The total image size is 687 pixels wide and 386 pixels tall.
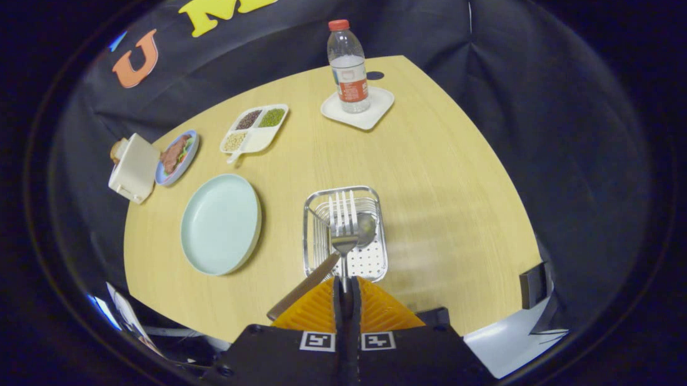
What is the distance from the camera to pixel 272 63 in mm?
582

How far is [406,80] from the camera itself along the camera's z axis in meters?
0.422

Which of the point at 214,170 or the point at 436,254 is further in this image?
the point at 214,170

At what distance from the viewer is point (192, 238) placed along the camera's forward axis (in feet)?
1.018

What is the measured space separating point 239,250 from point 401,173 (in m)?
0.298

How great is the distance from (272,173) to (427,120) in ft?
1.059

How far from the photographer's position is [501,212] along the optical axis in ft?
0.783

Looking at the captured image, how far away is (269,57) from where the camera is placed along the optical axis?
1.818 ft

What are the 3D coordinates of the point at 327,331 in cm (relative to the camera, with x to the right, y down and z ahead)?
(-0.8, 7.3, 7.1)

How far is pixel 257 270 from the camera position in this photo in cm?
27.2

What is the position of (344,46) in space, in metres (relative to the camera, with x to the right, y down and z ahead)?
(-0.002, -0.270, 0.239)

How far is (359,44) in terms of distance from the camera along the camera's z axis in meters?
0.245

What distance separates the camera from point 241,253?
0.933 ft

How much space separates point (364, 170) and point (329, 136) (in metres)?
0.115

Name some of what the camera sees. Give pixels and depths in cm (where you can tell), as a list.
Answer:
- counter (447,199): 27.0 cm
- wire cutlery holder (309,246)
- water bottle (348,68)
- small blue dish (177,157)
- spoon (364,230)
- divided tray (255,128): 41.8 cm

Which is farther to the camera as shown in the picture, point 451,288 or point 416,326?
point 451,288

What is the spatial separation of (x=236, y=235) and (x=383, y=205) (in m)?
0.250

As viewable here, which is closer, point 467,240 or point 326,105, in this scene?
point 467,240
